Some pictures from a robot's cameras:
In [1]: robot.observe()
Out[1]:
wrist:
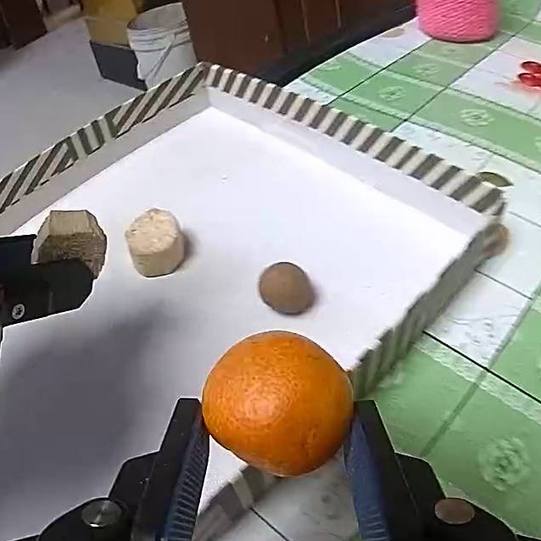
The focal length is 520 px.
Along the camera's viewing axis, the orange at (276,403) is 4.0 inches out.
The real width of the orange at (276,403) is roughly 1.3 inches.
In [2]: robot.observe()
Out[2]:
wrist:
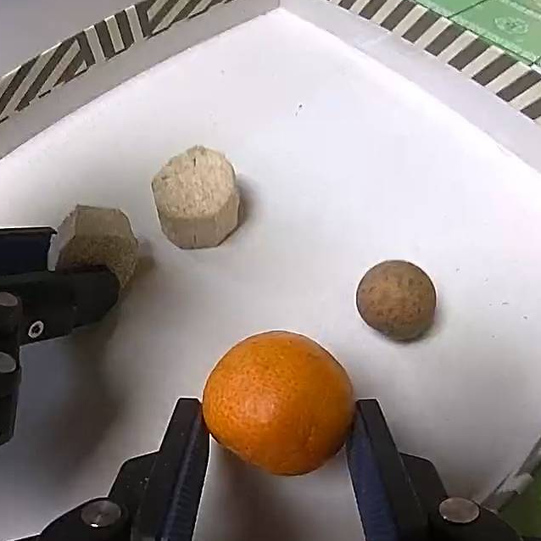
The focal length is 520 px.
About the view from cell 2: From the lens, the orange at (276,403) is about 4.1 inches away.
